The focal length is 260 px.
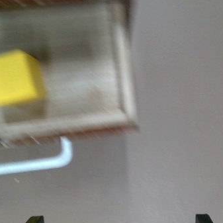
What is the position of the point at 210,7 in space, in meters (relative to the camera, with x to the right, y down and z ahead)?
(0.177, -0.185, 0.449)

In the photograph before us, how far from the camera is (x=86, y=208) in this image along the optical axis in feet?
1.454

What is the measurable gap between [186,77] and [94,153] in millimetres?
209

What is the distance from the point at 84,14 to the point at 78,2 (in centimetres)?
7.9

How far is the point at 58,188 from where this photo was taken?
44.5 centimetres

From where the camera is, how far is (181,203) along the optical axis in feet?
1.439

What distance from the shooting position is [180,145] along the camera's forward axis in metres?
0.442

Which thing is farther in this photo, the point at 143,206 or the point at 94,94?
the point at 143,206

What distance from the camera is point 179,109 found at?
1.457 feet

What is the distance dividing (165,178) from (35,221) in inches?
13.19

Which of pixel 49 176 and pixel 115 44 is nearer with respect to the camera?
pixel 115 44

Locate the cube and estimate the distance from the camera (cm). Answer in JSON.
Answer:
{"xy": [11, 77], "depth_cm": 29.0}

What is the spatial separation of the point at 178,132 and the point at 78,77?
0.209m

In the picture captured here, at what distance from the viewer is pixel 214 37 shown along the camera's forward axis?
44.7 cm

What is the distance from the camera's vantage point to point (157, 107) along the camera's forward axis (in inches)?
17.53

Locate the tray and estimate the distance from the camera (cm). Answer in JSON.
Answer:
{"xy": [123, 66], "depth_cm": 28.3}

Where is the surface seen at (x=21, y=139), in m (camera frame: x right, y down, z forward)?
(-0.094, 0.030, 0.279)

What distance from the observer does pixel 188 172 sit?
44.0cm

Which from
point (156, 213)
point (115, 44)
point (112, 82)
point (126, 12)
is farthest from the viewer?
point (156, 213)
